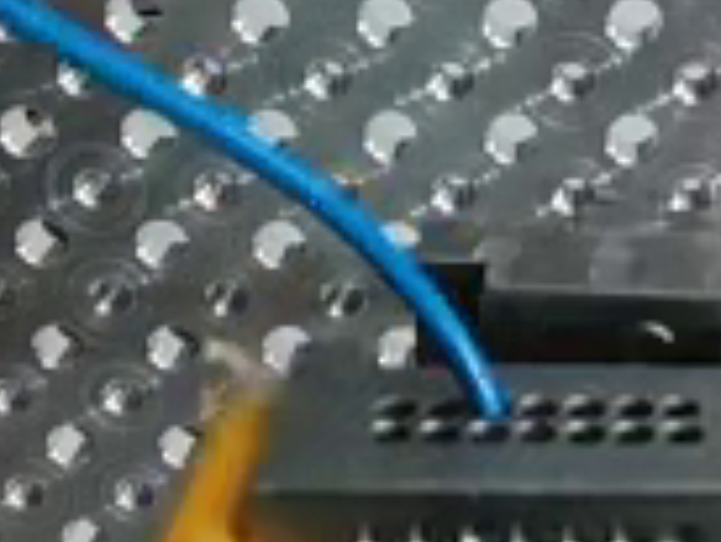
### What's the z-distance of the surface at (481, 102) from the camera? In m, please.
0.257 m

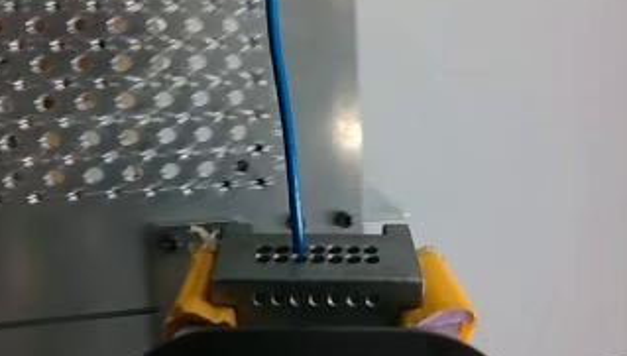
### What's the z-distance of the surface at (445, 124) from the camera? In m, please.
0.396 m

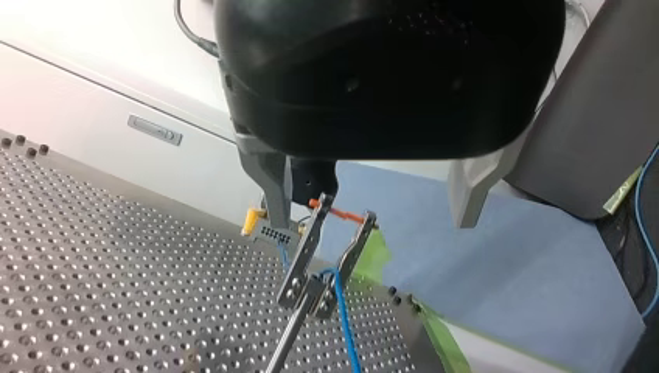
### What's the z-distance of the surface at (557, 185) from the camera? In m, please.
1.197 m

